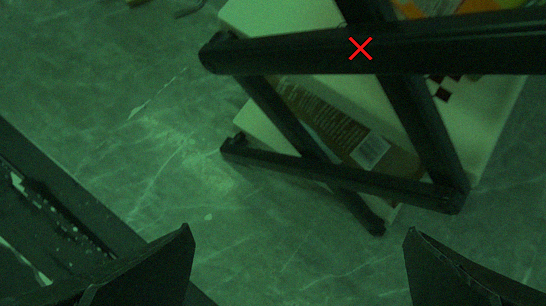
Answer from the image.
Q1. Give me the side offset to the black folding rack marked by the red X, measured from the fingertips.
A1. 30 millimetres right.

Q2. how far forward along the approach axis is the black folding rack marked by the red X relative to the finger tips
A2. 97 millimetres.

